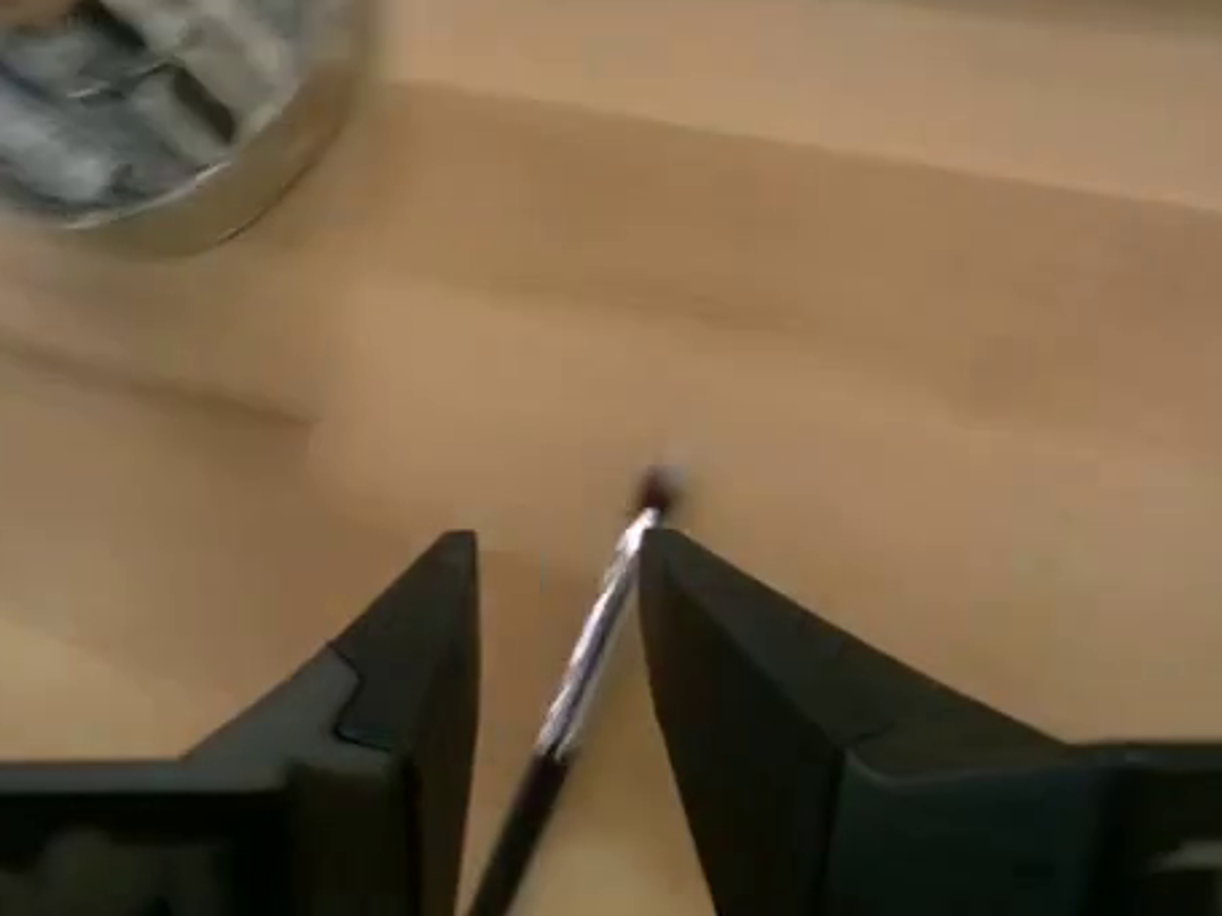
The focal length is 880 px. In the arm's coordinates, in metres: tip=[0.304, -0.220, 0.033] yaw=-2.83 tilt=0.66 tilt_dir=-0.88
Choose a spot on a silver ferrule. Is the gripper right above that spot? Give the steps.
Silver ferrule: pixel (578, 691)
Where the gripper would land: (625, 594)
Gap right in the image ≈ -0.008 m
Gap up in the image ≈ -0.016 m
Image right, in the arm's axes = (cos(yaw), sin(yaw)) = (cos(-2.83), sin(-2.83)) = (-0.952, -0.307)
Image up, in the arm's axes = (-sin(yaw), cos(yaw)) = (0.307, -0.952)
Move = gap right × image right + gap up × image up = -0.008 × (-0.952, -0.307) + (-0.016) × (0.307, -0.952) = (0.003, 0.018) m
Goal = tip + move = (0.304, -0.220) + (0.003, 0.018) = (0.307, -0.202) m
Distance to move = √(0.003² + 0.018²) = 0.018 m
Lined up (within 0.02 m)? 0.018 < 0.02, so yes
